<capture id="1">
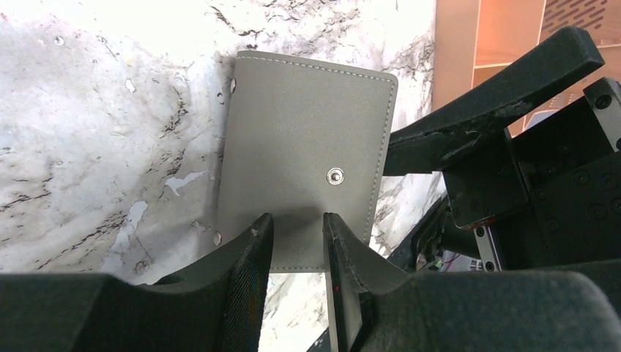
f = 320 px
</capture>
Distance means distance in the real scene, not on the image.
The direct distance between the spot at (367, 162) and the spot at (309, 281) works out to 4.7 in.
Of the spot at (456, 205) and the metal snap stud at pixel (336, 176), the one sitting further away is the spot at (456, 205).
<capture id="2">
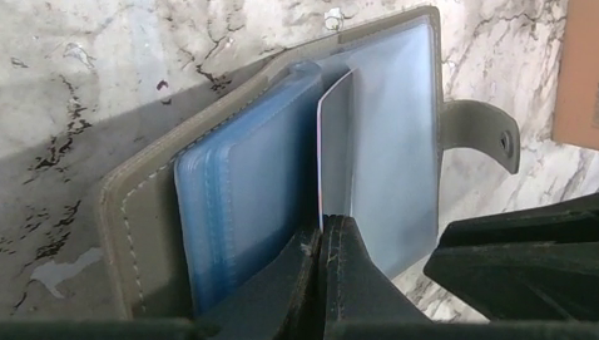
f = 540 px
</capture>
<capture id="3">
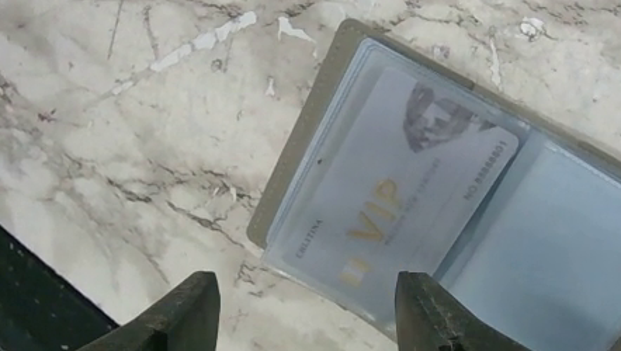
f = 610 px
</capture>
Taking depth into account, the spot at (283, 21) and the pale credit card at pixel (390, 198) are 3.6 in apart.
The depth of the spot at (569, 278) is 7.6 in.
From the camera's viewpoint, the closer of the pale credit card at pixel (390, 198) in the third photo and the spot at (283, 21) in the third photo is the pale credit card at pixel (390, 198) in the third photo.
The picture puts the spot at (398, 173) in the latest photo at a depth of 8.7 in.
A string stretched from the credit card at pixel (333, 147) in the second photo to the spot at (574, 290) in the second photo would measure 3.6 in.
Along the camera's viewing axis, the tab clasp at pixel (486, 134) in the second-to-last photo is 8.2 in out.
